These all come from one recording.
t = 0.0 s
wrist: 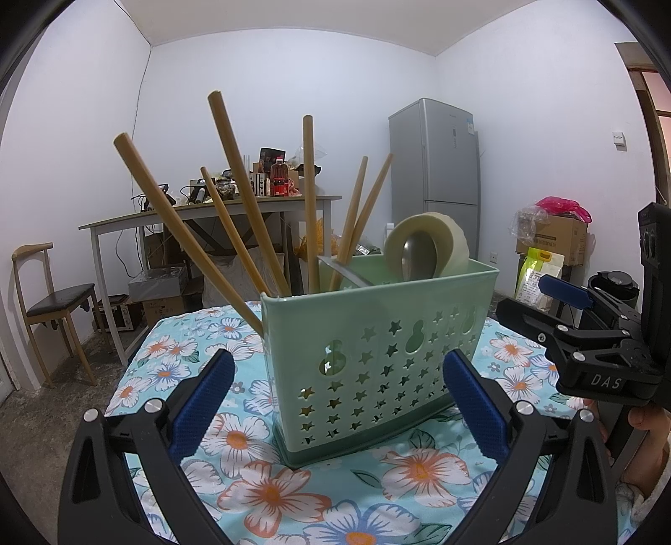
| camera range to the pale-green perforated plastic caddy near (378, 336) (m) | 0.15 |
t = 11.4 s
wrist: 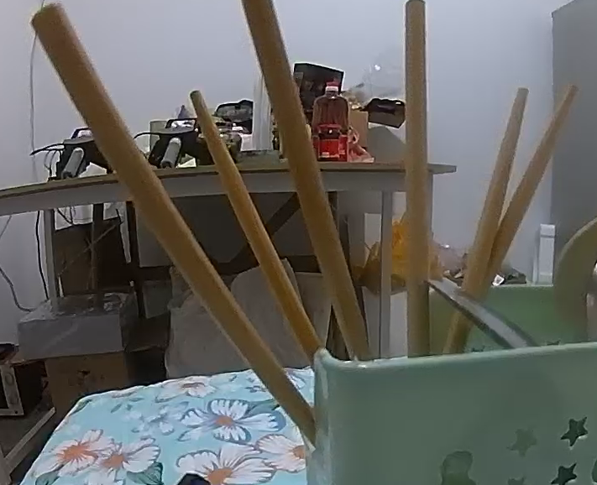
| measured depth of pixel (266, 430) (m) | 0.35 |
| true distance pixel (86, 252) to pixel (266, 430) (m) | 1.64 |
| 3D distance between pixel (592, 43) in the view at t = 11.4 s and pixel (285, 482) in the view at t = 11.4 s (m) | 2.27 |
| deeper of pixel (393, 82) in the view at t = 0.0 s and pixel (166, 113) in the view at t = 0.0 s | pixel (393, 82) in the view at t = 0.0 s |
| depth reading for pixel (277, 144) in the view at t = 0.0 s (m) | 2.01 |
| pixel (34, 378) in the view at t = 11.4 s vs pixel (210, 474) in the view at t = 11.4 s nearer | pixel (210, 474) in the view at t = 11.4 s |
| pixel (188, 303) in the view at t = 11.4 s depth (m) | 1.42 |
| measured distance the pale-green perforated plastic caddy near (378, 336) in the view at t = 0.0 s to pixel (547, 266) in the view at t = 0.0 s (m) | 1.57 |
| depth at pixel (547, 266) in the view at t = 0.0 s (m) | 1.13 |
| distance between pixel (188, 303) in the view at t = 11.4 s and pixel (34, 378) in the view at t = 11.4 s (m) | 0.83 |
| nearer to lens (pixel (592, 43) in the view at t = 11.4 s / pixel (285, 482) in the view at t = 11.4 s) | pixel (285, 482) in the view at t = 11.4 s |
